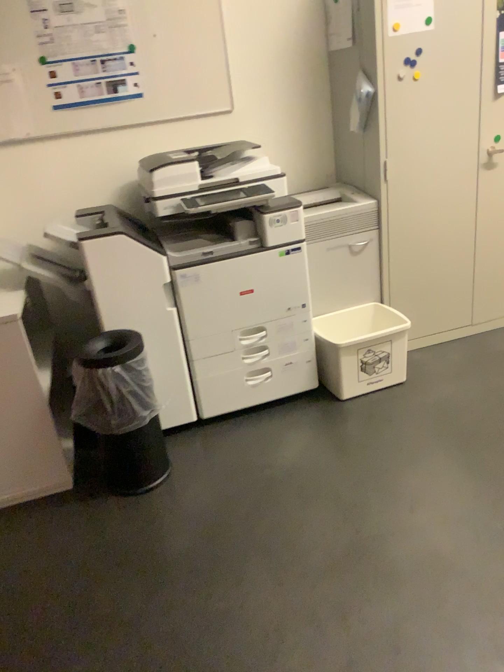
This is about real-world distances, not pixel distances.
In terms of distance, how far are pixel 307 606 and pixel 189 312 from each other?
3.89 feet

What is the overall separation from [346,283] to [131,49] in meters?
1.45

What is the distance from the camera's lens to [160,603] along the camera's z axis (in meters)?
1.68

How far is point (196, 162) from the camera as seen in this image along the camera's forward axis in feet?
7.60

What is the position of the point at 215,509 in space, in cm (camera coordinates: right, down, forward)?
(-13, 66, 202)

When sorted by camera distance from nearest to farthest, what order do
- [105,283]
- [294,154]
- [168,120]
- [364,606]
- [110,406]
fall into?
[364,606], [110,406], [105,283], [168,120], [294,154]

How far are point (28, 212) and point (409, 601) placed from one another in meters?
2.26

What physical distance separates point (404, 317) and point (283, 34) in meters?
1.50

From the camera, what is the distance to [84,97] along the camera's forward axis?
2496 millimetres

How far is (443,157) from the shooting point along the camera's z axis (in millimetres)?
2566

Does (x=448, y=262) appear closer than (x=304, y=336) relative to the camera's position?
No

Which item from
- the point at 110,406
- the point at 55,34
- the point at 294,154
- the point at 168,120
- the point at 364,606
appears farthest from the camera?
the point at 294,154

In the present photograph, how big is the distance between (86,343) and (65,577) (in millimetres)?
829

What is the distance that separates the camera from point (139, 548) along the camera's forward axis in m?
1.89

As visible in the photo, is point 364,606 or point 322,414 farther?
point 322,414

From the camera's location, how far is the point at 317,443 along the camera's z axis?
2.31m

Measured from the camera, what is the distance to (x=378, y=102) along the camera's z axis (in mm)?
2381

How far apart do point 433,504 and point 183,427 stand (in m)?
1.11

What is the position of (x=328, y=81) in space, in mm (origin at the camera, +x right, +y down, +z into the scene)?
(375, -1199, 2691)

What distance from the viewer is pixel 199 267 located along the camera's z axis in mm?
2227

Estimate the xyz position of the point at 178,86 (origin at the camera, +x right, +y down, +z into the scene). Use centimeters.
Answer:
(-34, -113, 260)

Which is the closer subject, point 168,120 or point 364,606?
point 364,606

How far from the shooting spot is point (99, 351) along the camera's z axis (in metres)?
2.06
